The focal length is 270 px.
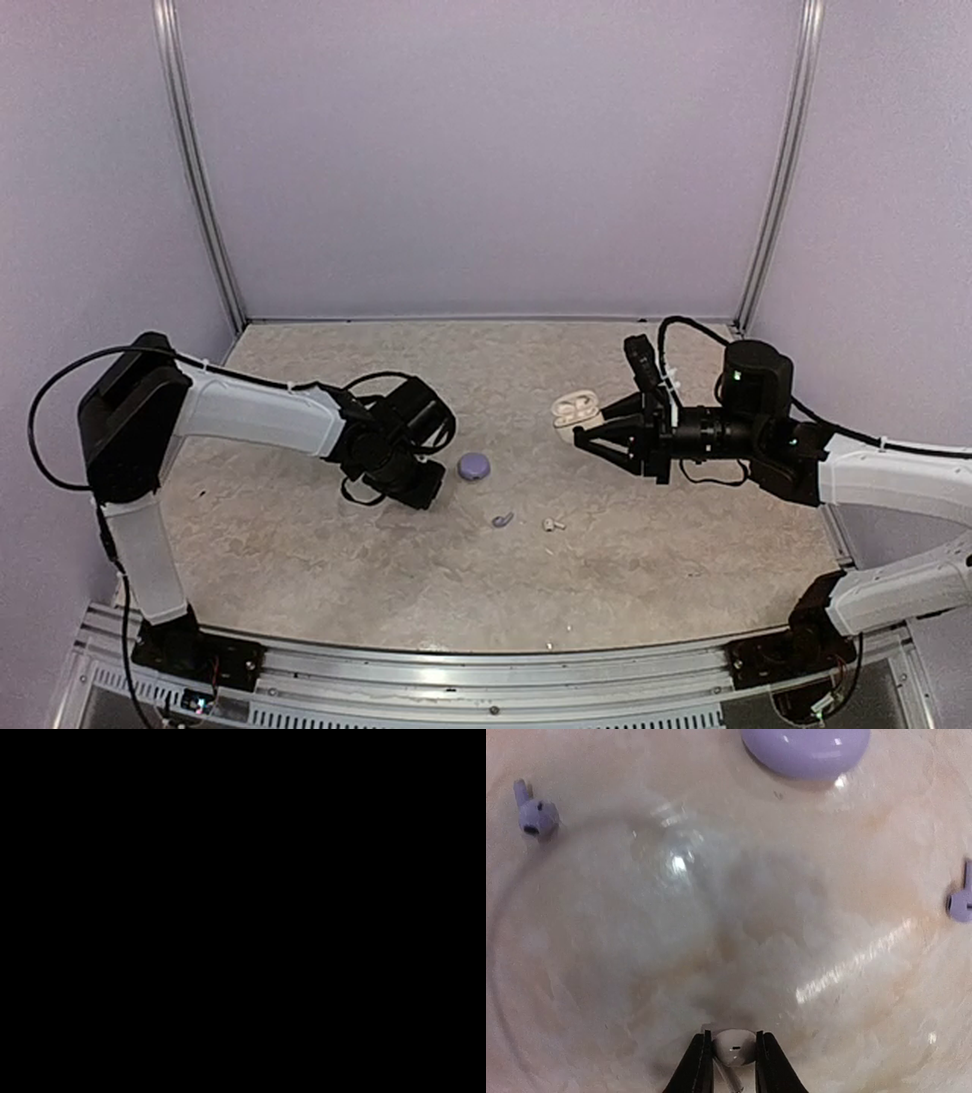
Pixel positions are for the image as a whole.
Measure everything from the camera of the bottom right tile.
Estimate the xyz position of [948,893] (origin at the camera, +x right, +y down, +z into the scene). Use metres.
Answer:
(0.102, -0.009, 0.096)

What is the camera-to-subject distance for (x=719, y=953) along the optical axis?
0.097m

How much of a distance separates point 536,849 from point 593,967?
5.7 cm

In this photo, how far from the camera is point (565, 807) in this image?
0.299 ft

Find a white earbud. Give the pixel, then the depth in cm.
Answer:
(735, 1044), 9.0 cm

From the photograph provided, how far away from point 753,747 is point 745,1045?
105mm

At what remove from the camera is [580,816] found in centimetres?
9.2

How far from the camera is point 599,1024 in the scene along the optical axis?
0.326 feet

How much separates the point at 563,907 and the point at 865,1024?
0.138 metres

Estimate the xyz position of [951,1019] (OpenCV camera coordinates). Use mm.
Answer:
(121, 59, 103)

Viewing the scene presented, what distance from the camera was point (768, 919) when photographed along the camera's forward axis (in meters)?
0.096

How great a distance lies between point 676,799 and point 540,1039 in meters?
0.130

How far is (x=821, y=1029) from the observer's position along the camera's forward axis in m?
0.101

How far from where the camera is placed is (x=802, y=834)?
94 mm

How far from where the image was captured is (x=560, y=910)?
9.5 centimetres
